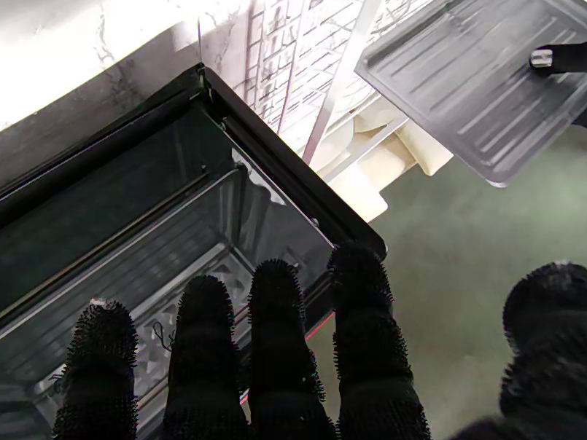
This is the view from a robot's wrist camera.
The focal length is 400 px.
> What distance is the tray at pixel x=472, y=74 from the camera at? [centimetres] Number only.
36.2
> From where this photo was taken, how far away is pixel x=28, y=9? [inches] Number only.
7.2
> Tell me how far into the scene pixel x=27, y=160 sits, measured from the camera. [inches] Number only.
9.7
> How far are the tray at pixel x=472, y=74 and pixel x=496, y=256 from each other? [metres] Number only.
0.546
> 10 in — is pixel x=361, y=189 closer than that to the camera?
No.
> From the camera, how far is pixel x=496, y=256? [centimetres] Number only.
80.3
